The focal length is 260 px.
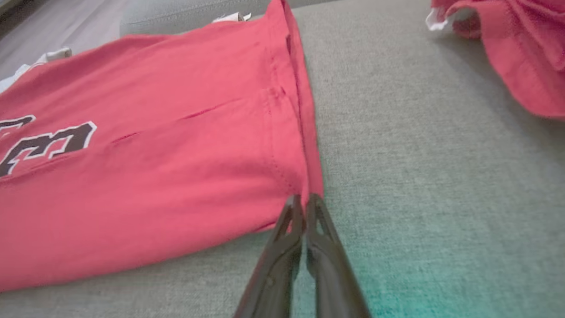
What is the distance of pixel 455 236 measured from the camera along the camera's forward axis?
9.9cm

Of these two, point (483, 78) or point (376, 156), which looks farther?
point (483, 78)

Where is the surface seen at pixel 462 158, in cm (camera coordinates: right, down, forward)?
(8.8, -0.1, 12.0)

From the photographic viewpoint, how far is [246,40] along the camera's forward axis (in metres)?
0.221

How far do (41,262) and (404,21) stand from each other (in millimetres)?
280

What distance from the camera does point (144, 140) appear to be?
0.522 ft

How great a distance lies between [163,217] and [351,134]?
4.08 inches

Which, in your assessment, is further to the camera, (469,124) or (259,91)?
(259,91)

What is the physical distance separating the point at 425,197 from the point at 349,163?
0.127 feet

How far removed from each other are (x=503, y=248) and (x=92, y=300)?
17.7 centimetres

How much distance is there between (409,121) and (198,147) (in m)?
0.117

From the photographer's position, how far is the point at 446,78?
15.6 centimetres

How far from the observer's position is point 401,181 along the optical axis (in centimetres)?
11.8

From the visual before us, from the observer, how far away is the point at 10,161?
0.598 feet

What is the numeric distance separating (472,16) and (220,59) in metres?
0.172

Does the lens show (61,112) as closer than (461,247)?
No

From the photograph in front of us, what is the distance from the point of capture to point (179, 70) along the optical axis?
21.2 centimetres

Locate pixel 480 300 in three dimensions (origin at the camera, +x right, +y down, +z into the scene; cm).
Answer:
(7.3, 5.2, 8.5)

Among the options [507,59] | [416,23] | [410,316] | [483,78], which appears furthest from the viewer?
[416,23]

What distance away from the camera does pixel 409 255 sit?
98mm

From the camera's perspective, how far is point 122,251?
0.385ft

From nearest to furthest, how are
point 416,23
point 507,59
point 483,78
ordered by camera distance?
1. point 507,59
2. point 483,78
3. point 416,23

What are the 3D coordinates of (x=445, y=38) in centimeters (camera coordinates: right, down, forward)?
(11.7, -8.7, 18.2)
